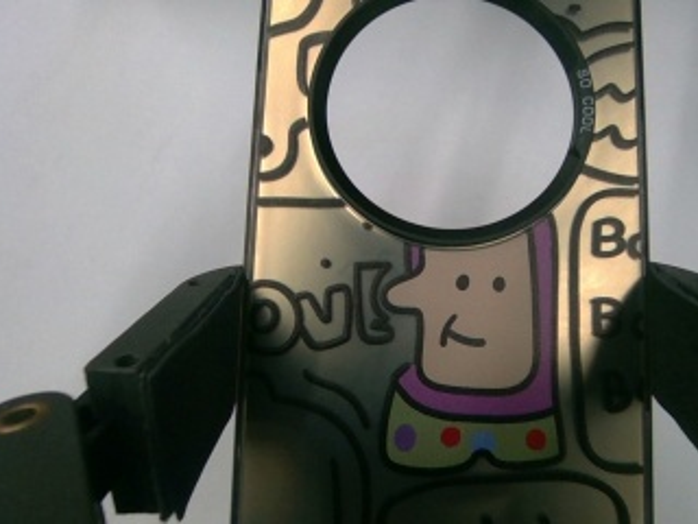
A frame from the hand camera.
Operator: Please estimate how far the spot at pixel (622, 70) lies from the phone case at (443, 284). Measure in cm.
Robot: 5.3 cm
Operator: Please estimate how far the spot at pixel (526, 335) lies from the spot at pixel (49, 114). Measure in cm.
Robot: 29.5 cm
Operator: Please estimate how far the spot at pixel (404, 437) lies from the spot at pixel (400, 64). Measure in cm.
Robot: 20.7 cm
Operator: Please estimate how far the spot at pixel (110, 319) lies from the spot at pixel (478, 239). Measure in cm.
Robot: 18.6 cm
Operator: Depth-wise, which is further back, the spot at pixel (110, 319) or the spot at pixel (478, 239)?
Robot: the spot at pixel (110, 319)
